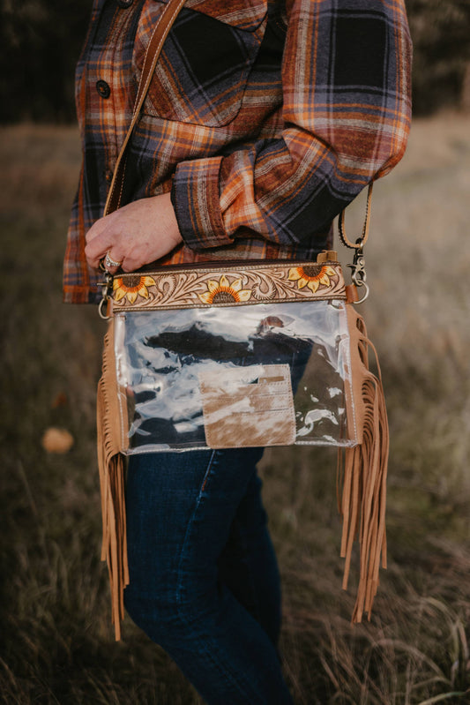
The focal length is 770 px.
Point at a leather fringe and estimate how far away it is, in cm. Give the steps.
Pixel: (364, 472)
Edges: (351, 305), (361, 618)
Span in pixels = √((361 − 351)² + (618 − 305)²) = 313 px
Actual span ≈ 34.2 cm
Distance = focal length × actual span ÷ span in pixels = 770 × 34.2 ÷ 313 = 84.1 cm
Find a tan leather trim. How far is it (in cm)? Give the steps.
Pixel: (228, 286)
Edges: (114, 293), (343, 279)
Span in pixels = √((343 − 114)² + (293 − 279)²) = 229 px
Actual span ≈ 24.1 cm
Distance = focal length × actual span ÷ span in pixels = 770 × 24.1 ÷ 229 = 81.0 cm
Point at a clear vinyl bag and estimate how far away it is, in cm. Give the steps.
Pixel: (233, 358)
Edges: (116, 363), (349, 355)
Span in pixels = √((349 − 116)² + (363 − 355)²) = 233 px
Actual span ≈ 24.4 cm
Distance = focal length × actual span ÷ span in pixels = 770 × 24.4 ÷ 233 = 80.6 cm
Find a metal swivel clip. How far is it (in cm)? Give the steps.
Pixel: (359, 271)
Edges: (356, 240), (361, 302)
Span in pixels = √((361 − 356)² + (302 − 240)²) = 62 px
Actual span ≈ 6.7 cm
Distance = focal length × actual span ÷ span in pixels = 770 × 6.7 ÷ 62 = 83.2 cm
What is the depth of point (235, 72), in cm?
78.8
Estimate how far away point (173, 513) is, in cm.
80.7
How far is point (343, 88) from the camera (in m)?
0.743
